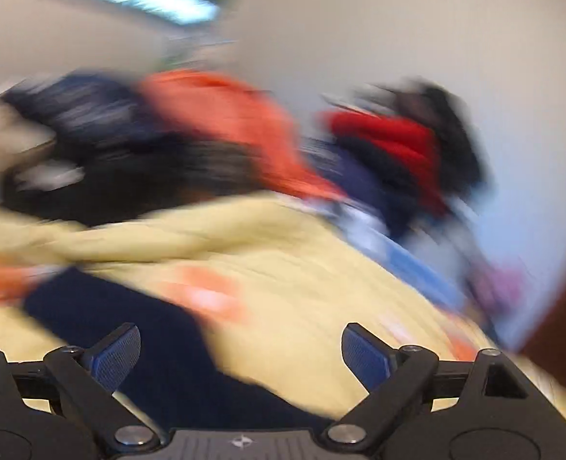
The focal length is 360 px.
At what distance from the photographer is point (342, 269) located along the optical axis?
0.559 m

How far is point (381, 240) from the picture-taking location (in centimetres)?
75.2

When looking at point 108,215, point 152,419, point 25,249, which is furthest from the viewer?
point 108,215

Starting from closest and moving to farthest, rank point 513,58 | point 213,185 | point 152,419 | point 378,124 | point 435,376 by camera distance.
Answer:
point 435,376
point 152,419
point 213,185
point 378,124
point 513,58

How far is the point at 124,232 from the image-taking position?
373mm

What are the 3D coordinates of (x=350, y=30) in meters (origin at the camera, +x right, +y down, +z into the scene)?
(0.503, -1.372, 2.223)

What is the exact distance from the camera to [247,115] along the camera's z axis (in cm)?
78.1

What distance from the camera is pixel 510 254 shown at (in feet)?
6.363

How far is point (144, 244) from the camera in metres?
0.376

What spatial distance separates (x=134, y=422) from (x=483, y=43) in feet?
8.360

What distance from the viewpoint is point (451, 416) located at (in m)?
0.061

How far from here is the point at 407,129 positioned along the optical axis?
4.860 feet

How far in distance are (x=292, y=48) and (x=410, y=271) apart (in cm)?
219.5

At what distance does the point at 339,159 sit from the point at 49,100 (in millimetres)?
1237

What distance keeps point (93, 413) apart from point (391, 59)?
98.37 inches

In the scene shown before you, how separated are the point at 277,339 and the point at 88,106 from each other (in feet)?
1.811

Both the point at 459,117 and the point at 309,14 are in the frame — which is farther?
the point at 309,14

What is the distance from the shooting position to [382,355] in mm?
108

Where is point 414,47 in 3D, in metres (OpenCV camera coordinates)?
(0.891, -1.186, 2.056)

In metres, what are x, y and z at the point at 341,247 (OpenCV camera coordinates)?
(0.103, 0.029, 0.630)

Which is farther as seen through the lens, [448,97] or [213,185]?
[448,97]

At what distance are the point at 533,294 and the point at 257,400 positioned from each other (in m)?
2.302

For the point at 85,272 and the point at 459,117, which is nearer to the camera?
the point at 85,272
